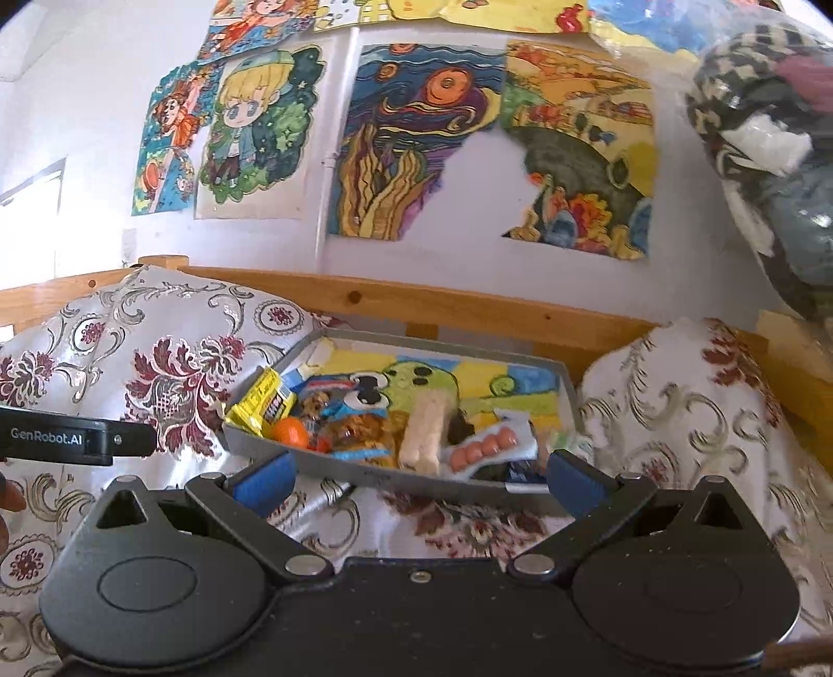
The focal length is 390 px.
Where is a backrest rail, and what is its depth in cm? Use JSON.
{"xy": [417, 302], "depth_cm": 55.9}
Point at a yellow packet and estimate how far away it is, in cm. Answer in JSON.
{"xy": [261, 406], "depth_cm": 37.1}
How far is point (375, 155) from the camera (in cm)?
57.7
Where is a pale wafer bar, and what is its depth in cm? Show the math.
Position in the image: (425, 430)
Edges: (406, 426), (446, 435)
Apparent span = √((446 - 406)² + (435 - 426)²) = 41 px
True span ≈ 4.0 cm
Depth = focal length × true span / apparent span = 390 × 4.0 / 41 = 38.0 cm
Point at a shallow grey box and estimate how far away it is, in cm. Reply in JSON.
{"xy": [365, 469], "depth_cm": 32.1}
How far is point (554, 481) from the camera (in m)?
0.12
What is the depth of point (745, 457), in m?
0.22
